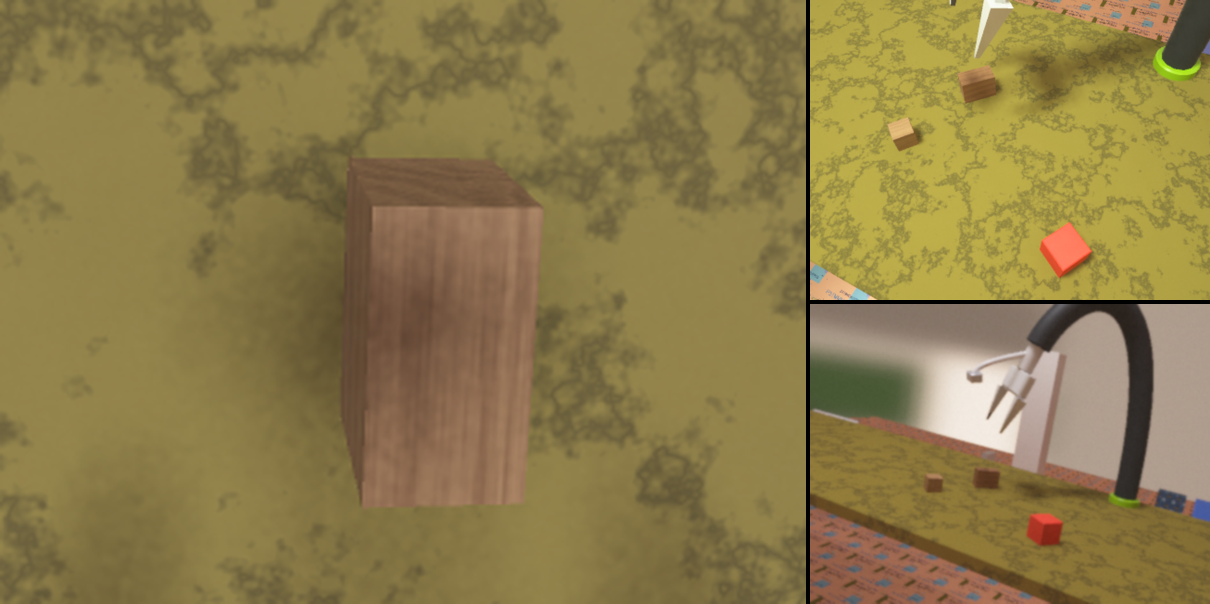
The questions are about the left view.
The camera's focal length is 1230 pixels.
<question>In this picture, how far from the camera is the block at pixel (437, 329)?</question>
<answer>The block at pixel (437, 329) sits about 0.25 m away.</answer>
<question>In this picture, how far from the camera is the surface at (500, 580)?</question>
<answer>The surface at (500, 580) sits about 0.33 m away.</answer>
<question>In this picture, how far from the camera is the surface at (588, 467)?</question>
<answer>The surface at (588, 467) sits about 0.32 m away.</answer>
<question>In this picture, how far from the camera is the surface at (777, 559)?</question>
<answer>The surface at (777, 559) sits about 0.34 m away.</answer>
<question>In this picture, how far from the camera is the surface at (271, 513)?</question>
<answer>The surface at (271, 513) sits about 0.31 m away.</answer>
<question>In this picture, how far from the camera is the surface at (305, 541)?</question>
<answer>The surface at (305, 541) sits about 0.32 m away.</answer>
